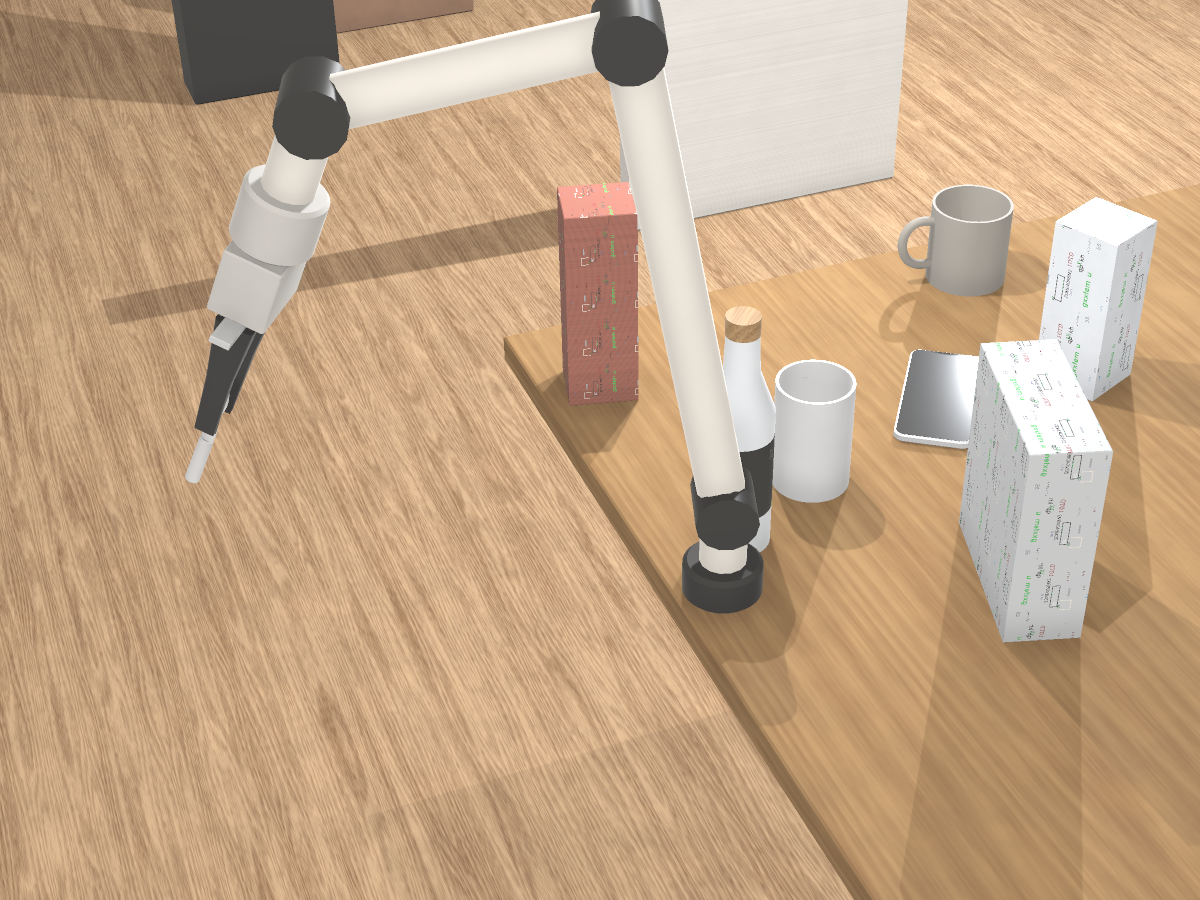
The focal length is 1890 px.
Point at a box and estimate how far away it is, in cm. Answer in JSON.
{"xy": [1098, 291], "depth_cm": 178.4}
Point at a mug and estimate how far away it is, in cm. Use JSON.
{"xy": [813, 430], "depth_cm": 167.8}
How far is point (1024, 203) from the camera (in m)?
3.509
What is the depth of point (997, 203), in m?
2.020
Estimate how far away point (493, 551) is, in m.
2.703
